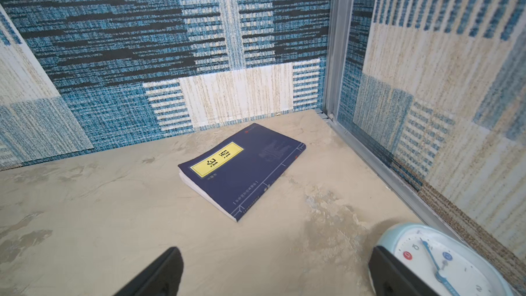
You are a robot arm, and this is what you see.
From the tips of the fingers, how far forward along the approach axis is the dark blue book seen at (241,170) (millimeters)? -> It's 222 millimeters.
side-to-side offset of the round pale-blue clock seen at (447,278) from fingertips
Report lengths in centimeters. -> 14.9 centimeters to the right.
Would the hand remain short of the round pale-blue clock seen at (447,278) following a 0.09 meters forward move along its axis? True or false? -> False
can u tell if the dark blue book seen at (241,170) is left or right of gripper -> Left, no doubt.
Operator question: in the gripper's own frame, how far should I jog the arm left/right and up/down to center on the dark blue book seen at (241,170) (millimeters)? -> Go 61 millimeters to the left and 92 millimeters down.
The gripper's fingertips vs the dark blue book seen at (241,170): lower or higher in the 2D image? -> The gripper's fingertips are lower in the 2D image.
